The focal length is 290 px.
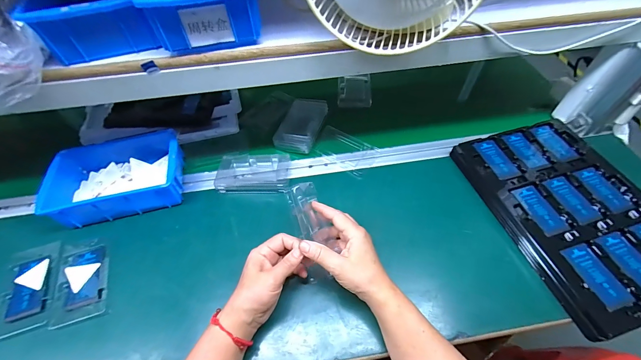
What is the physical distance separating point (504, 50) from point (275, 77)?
0.34 meters

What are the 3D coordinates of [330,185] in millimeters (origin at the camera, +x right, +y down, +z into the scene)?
(17, 11, 509)

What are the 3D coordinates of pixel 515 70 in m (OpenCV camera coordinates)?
(0.539, -0.303, 0.799)

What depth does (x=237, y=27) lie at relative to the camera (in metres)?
0.35

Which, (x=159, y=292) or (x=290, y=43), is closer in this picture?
(x=290, y=43)

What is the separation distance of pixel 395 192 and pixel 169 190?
1.254 feet

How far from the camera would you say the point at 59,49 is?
0.33m

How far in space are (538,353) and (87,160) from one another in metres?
1.21

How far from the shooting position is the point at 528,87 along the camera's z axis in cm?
79.9

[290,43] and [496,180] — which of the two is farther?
[496,180]

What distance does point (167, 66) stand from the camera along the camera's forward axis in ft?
1.21

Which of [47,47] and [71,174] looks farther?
[71,174]

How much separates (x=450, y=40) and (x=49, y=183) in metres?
0.65

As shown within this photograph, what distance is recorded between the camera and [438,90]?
0.94 m

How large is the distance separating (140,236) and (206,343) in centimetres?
22.5

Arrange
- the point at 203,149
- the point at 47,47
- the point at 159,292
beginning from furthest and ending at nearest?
the point at 203,149 > the point at 159,292 > the point at 47,47

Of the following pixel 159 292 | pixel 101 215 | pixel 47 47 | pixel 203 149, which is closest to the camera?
pixel 47 47

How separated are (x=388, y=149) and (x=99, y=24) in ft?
1.51

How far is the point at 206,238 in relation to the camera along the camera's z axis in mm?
459

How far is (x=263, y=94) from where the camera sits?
25.72 inches

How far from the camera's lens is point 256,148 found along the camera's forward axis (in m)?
0.57

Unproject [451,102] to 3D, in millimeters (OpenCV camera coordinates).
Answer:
(430, -254, 944)

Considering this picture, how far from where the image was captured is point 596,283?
15.24 inches
